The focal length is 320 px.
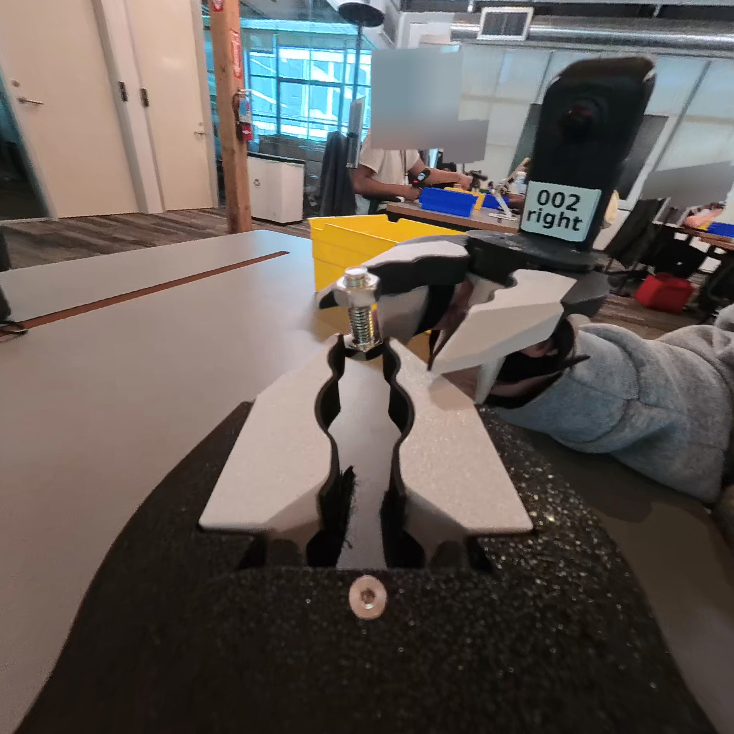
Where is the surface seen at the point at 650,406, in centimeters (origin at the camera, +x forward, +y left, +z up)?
(23.1, -20.1, -2.8)

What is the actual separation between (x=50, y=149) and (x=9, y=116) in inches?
11.62

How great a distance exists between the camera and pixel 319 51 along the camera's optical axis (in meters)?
4.879

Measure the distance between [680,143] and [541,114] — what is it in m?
7.218

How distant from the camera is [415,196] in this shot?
2109mm

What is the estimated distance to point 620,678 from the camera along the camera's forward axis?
0.137 ft

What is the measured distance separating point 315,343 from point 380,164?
7.149 ft

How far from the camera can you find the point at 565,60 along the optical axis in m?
5.066

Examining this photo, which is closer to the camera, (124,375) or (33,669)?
(33,669)

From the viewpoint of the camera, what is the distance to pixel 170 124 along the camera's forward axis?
3.856 metres

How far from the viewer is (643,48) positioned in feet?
14.573

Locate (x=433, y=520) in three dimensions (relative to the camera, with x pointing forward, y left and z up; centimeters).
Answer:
(6.7, -1.4, -3.2)

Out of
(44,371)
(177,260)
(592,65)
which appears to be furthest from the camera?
(177,260)

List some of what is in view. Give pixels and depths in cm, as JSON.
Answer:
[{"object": "nut", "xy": [356, 284], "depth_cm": 12.1}, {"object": "grey table", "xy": [145, 383], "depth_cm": 26.4}, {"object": "silver bolt", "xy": [362, 320], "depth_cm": 13.0}]

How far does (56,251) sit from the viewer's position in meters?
2.383

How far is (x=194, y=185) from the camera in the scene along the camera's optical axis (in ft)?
14.407

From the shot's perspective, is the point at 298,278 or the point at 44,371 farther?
the point at 298,278

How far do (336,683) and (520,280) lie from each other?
0.487ft
